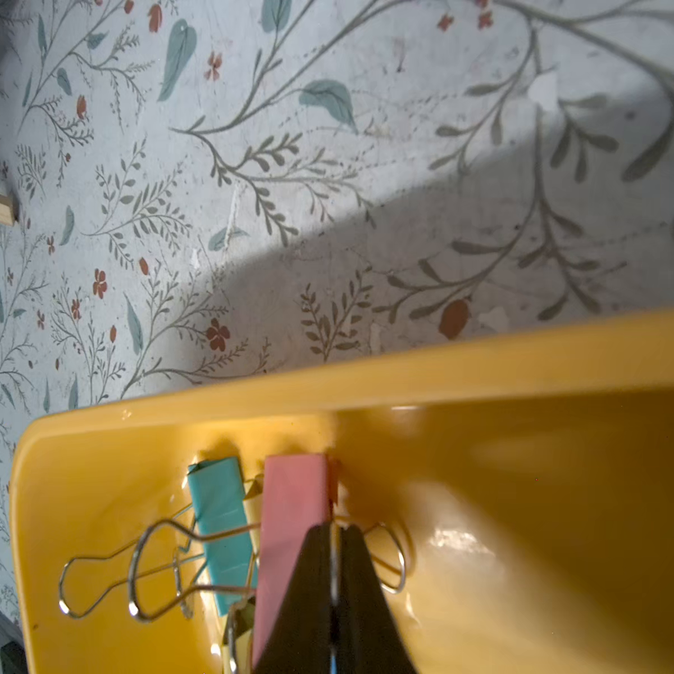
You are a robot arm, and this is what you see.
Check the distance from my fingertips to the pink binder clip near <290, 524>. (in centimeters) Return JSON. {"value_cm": 1.5}
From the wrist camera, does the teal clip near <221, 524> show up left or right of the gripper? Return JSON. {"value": "left"}
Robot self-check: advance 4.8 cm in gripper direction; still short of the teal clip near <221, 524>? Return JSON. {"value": false}
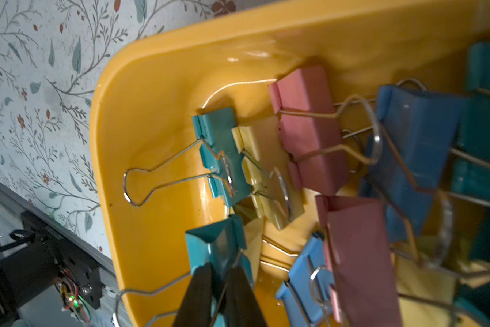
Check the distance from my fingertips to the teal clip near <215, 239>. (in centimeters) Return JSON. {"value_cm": 1.9}
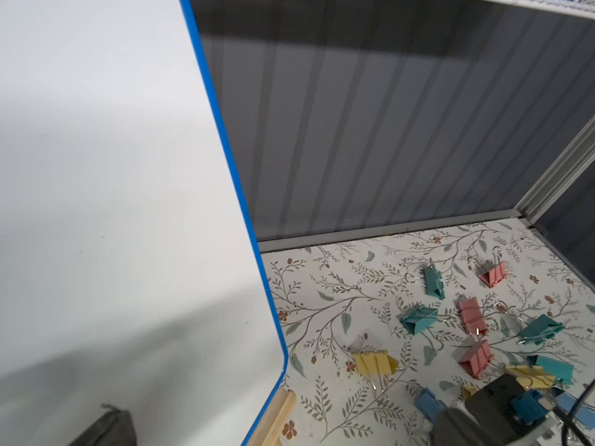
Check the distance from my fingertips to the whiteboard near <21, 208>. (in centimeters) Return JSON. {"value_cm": 11.0}
